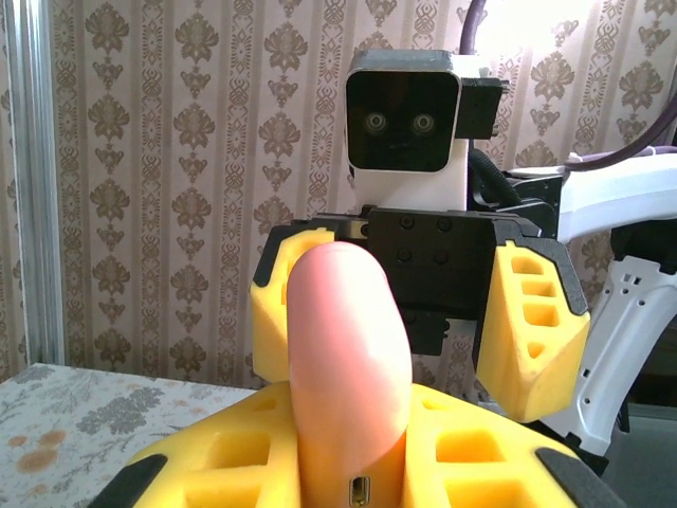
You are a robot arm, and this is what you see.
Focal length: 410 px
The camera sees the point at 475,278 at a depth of 183 millimeters.
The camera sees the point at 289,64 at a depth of 645 millimeters.
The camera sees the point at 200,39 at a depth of 642 millimeters.
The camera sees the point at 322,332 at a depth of 68 millimeters.
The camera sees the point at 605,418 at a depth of 396 millimeters.
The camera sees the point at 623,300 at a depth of 405 millimeters.
